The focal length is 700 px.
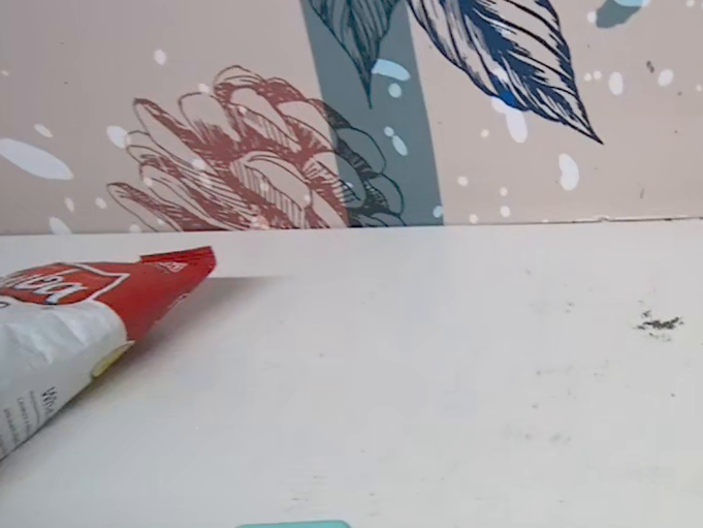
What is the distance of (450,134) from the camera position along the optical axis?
0.601 m

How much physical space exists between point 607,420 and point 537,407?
0.132 ft

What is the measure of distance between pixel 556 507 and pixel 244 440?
0.180 meters

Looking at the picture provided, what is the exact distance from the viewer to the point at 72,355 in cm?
44.9

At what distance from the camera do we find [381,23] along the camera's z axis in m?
0.588

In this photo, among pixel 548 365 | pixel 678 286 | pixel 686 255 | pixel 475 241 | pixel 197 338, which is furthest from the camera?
pixel 475 241

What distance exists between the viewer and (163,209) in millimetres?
729

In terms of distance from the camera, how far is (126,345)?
1.580 ft

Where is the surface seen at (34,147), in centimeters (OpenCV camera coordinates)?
(-25.9, -8.8, 74.9)

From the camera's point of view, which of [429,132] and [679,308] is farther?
[429,132]

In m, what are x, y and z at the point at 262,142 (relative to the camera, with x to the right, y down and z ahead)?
(-0.065, -0.093, 0.667)

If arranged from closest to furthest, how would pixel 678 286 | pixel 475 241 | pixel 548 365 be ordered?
pixel 548 365
pixel 678 286
pixel 475 241

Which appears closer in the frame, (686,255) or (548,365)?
(548,365)

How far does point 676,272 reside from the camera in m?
0.446

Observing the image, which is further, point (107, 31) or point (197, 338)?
point (107, 31)

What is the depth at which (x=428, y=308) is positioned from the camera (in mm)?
479

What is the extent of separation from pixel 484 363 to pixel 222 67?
0.357 meters

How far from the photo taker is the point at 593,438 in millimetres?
332

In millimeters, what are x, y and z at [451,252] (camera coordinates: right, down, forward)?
(78, -8, 543)

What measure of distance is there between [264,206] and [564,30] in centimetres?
30.4

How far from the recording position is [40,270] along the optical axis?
530 millimetres

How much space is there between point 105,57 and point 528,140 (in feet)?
1.151

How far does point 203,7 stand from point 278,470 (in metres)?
0.389
